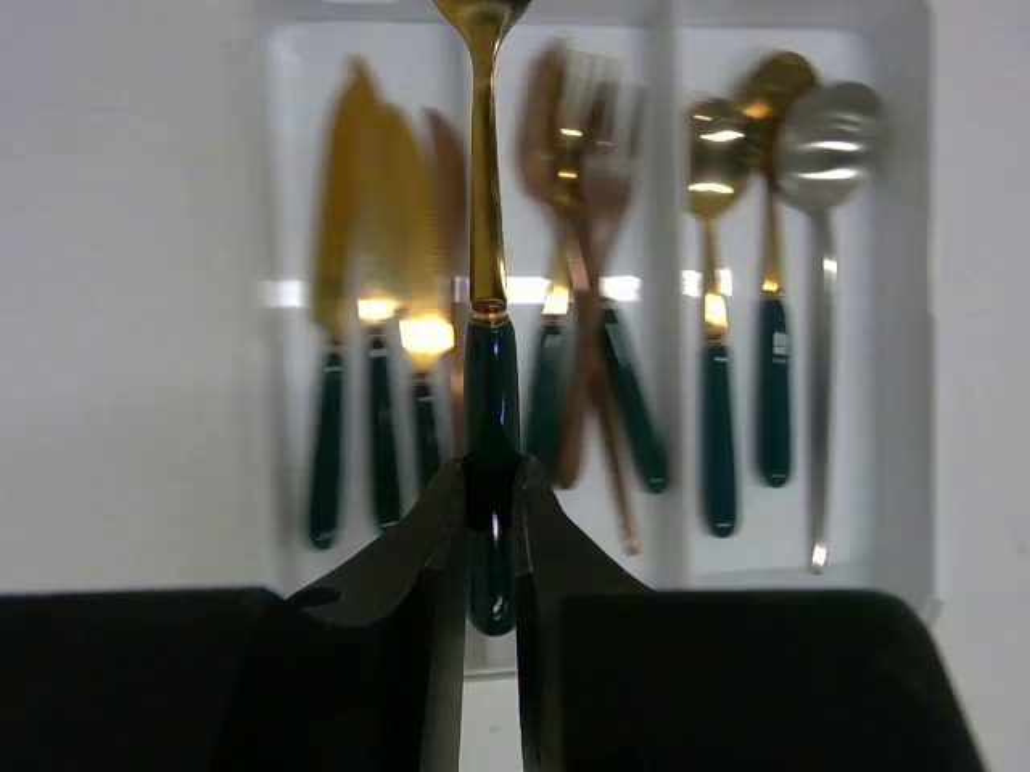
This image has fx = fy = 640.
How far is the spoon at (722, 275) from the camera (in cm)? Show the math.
True size: about 18.7 cm
Opposite edges: (716, 98), (732, 534)
Size in pixels = sqrt((732 - 716)^2 + (534 - 98)^2) = 436 px
Distance from the camera = focal length * true size / size in pixels = 640 * 18.7 / 436 = 27.4 cm
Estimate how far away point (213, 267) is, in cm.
26.3
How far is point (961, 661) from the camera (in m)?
0.31
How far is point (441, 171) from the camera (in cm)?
26.3
